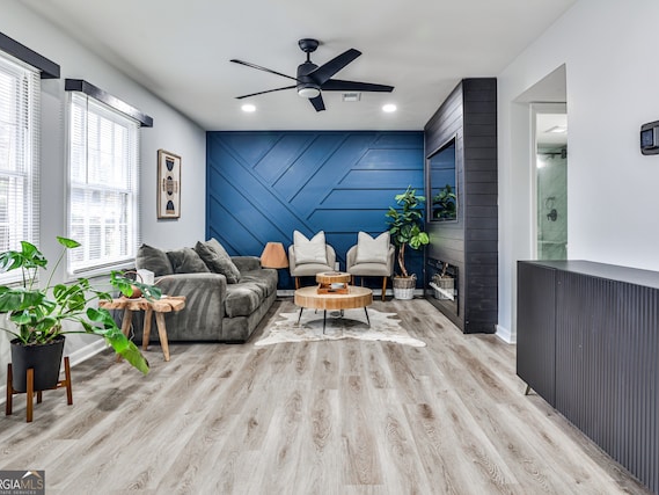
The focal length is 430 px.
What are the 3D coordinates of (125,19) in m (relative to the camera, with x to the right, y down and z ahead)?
(-1.49, -1.67, 3.21)

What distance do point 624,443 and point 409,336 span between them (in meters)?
2.58

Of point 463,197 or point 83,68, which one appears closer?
point 83,68

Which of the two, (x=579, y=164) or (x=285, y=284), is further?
(x=285, y=284)

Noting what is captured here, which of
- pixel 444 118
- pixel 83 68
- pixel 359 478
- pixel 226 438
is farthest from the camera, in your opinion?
pixel 444 118

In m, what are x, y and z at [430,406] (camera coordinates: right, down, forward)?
(0.61, 0.96, 2.59)

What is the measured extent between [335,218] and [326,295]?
108 inches

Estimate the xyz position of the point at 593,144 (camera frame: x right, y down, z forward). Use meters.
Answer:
(1.67, -0.65, 2.68)

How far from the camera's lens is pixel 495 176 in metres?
4.32

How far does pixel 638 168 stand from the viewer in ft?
7.40

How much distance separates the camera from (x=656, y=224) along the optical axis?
212 centimetres

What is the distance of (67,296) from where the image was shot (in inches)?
118

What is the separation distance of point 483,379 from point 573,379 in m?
0.97

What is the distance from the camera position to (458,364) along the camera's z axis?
11.1ft

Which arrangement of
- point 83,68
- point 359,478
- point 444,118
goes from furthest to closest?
point 444,118 > point 83,68 > point 359,478

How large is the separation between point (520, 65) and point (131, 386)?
407 centimetres

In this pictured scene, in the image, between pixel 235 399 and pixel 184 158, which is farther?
pixel 184 158

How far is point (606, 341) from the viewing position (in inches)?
73.4

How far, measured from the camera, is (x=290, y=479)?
6.06 ft

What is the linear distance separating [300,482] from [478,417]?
1141mm

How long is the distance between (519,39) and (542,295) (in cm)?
225

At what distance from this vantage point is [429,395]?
276cm

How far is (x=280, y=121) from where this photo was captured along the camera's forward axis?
6.30 meters
